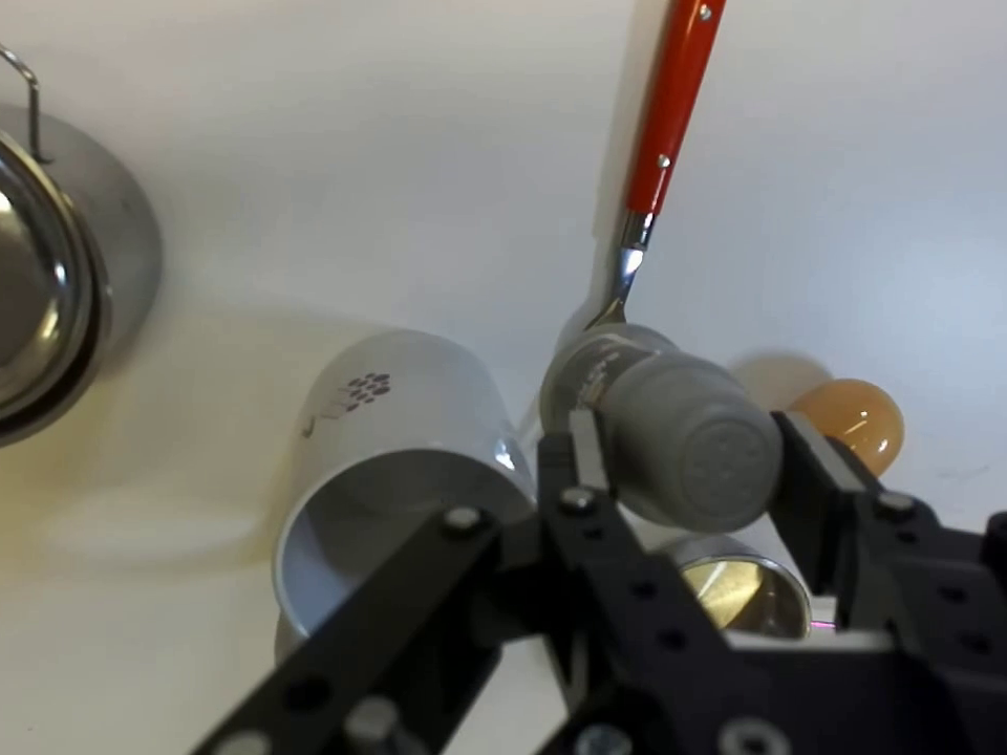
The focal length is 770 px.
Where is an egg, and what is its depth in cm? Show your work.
Position in the image: (848, 407)
Endpoints: (818, 385), (900, 449)
Size in pixels = √((900 - 818)² + (449 - 385)²) = 104 px
True size ≈ 4.1 cm
Distance from the camera = focal length × true size / size in pixels = 770 × 4.1 / 104 = 30.4 cm
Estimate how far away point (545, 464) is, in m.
0.15
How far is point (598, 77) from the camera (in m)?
0.28
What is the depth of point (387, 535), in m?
0.31
